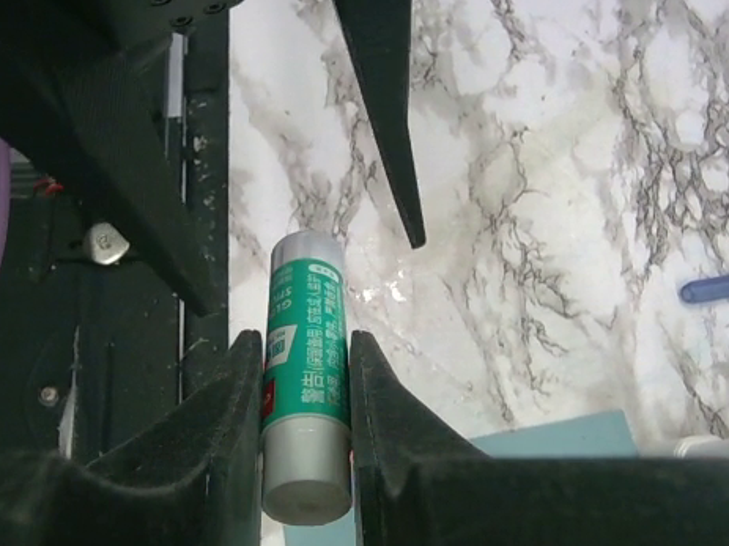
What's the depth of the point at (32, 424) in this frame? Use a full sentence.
The distance from the camera to the point at (32, 424) comes out to 0.354m.
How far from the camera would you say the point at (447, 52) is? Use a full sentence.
The distance from the camera to the point at (447, 52) comes out to 0.483m.
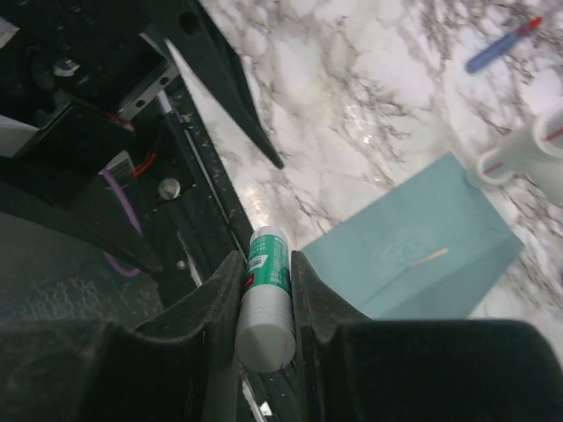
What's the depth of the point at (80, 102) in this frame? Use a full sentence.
The distance from the camera to the point at (80, 102) comes out to 0.176m.
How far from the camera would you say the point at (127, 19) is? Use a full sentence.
The distance from the camera to the point at (127, 19) comes out to 0.151m.
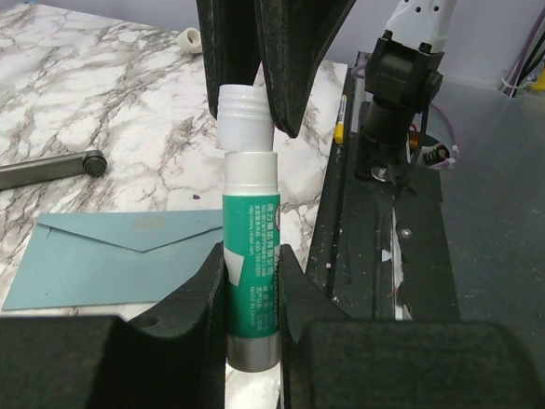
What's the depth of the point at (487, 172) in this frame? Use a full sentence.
The distance from the camera to the point at (487, 172) comes out to 0.513m.
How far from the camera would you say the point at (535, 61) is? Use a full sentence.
The distance from the camera to the point at (535, 61) comes out to 0.669m.
